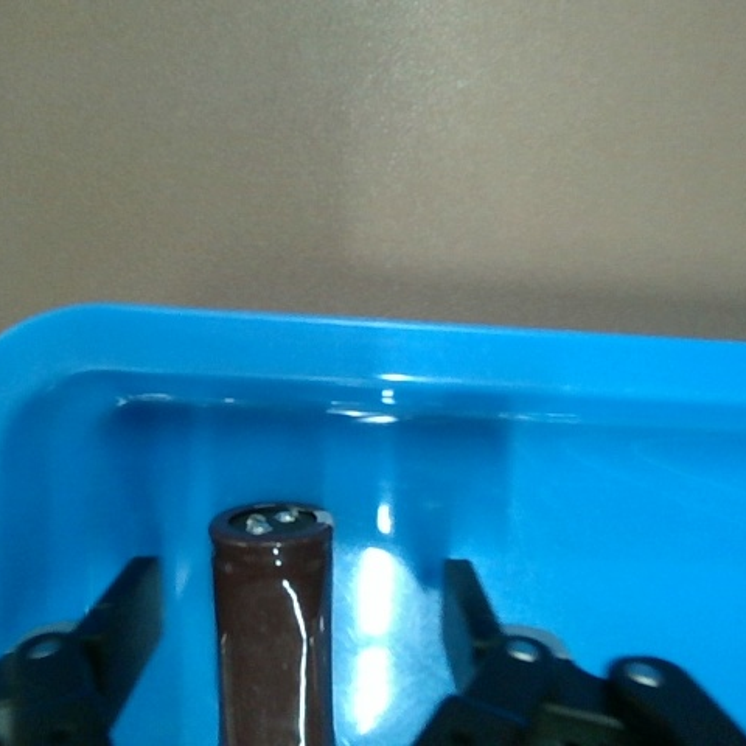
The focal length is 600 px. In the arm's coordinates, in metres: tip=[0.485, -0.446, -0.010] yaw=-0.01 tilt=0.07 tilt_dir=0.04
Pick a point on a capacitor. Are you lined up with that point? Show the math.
Capacitor: pixel (272, 622)
Where the gripper would land: (299, 607)
Offset right in the image ≈ -0.006 m
Offset up in the image ≈ 0.009 m (measured in the arm's xy plane; from this camera angle, the point appears below the landing spot)
Image right, in the arm's axes = (cos(yaw), sin(yaw)) = (cos(-0.01), sin(-0.01)) = (1.000, -0.010)
Image up, in the arm's axes = (-sin(yaw), cos(yaw)) = (0.010, 1.000)
Move = offset right × image right + offset up × image up = -0.006 × (1.000, -0.010) + 0.009 × (0.010, 1.000) = (-0.006, 0.009) m
Target = tip + move = (0.485, -0.446) + (-0.006, 0.009) = (0.479, -0.437) m
Length of the move = √((-0.006)² + 0.009²) = 0.011 m
Lined up (within 0.02 m)? 0.011 < 0.02, so yes
